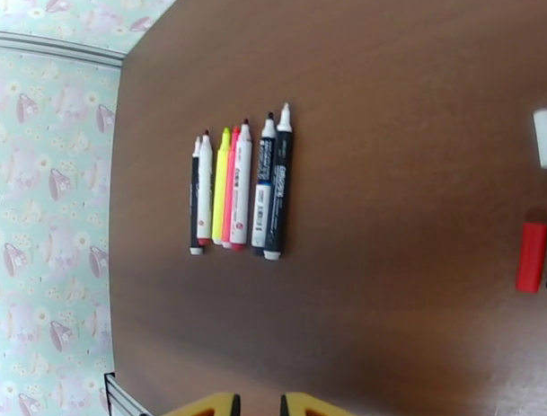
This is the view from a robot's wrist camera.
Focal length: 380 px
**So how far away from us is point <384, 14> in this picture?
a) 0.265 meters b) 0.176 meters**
a) 0.265 meters

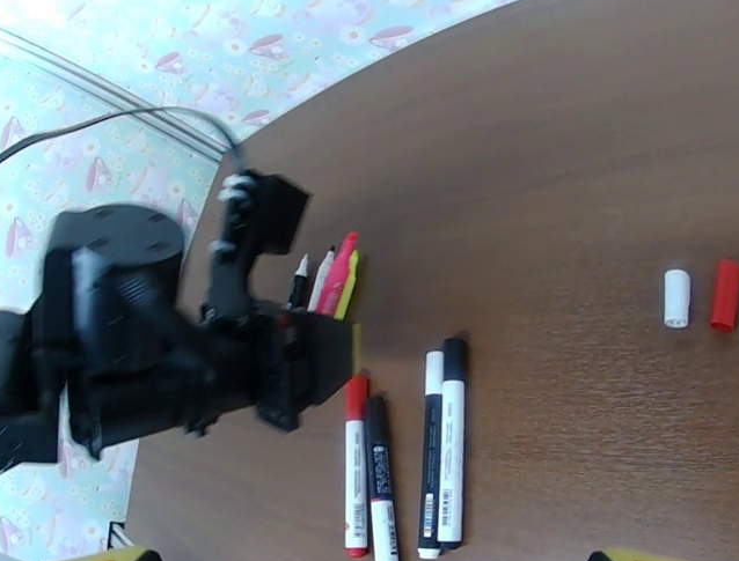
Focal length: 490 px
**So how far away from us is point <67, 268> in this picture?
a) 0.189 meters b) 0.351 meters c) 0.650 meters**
a) 0.189 meters

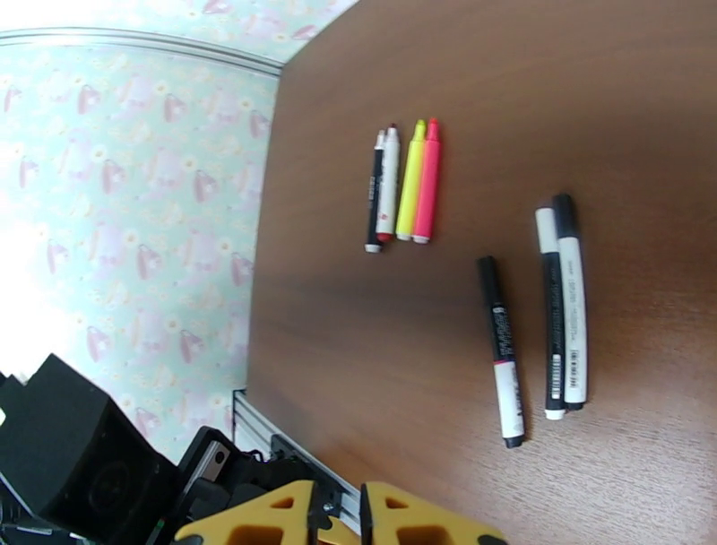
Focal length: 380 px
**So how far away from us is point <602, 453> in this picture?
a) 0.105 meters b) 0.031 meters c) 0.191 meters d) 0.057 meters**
c) 0.191 meters

